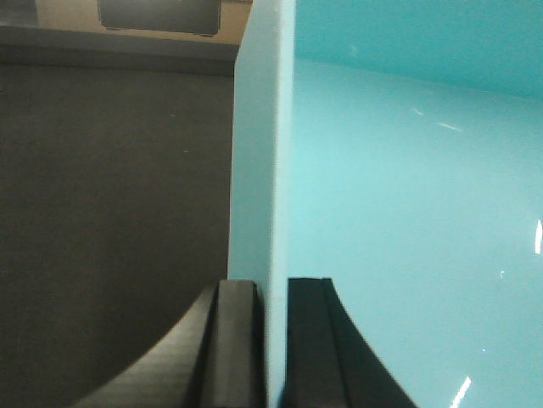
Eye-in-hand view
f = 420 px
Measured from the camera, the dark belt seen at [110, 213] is 61.6 centimetres away.
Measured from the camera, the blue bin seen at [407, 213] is 22.8 centimetres away.
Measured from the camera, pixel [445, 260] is 22.6 centimetres away.
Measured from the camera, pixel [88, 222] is 59.7 centimetres away.
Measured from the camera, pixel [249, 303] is 10.1 centimetres away.
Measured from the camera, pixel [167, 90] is 86.8 centimetres away.
